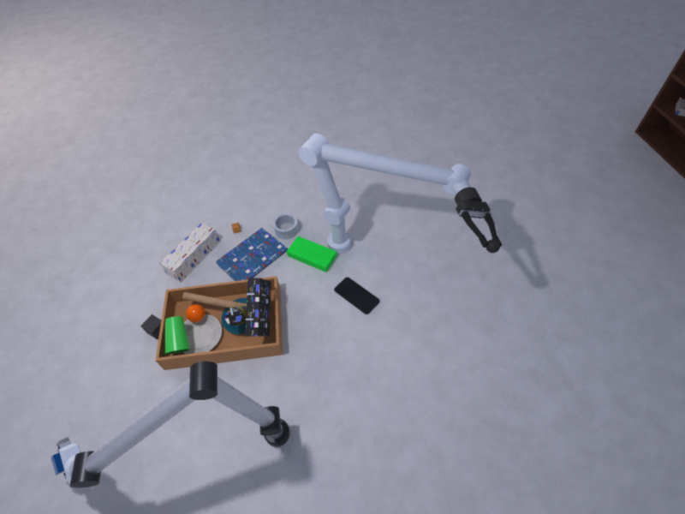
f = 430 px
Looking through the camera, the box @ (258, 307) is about 1.30 m away.
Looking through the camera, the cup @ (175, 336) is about 1.33 m away.
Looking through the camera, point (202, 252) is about 1.61 m away.
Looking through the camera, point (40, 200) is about 1.86 m away.
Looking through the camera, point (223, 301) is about 1.44 m away.
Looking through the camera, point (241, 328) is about 1.44 m away.
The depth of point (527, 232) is 1.65 m.
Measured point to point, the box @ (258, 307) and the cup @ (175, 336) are 0.28 m apart.
